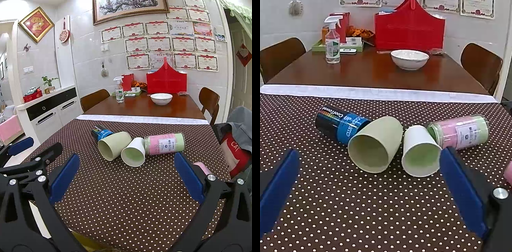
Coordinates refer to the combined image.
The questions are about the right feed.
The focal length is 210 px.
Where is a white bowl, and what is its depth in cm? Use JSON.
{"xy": [410, 58], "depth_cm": 93.5}
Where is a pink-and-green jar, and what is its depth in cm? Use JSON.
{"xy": [460, 131], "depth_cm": 38.2}
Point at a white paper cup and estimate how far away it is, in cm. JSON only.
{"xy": [420, 150], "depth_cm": 35.8}
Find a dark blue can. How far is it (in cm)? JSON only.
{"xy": [341, 122], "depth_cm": 41.0}
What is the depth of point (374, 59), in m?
1.037
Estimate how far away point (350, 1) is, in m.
1.314
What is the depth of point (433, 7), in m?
1.288
